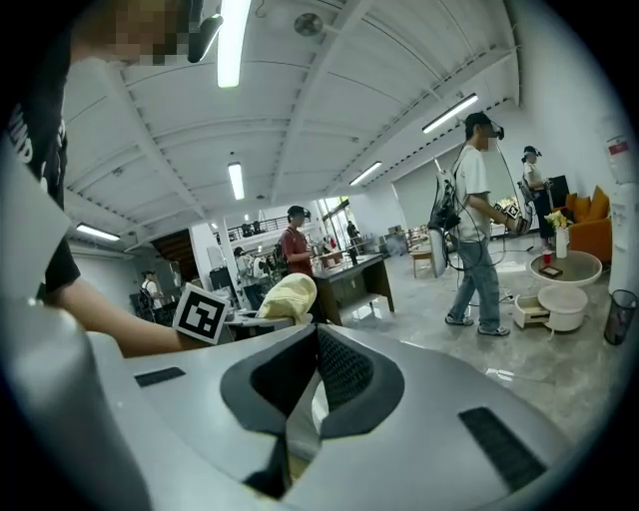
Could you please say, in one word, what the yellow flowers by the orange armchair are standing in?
Vase

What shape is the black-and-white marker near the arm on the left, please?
Square

Tell me how far into the scene the spot at 193,153 sits, measured from the camera. (in metres) Tell me briefly.
Somewhere near 1.53 meters.

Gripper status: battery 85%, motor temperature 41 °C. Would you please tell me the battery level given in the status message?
85%

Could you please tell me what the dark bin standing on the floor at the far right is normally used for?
It is normally used for holding rubbish.

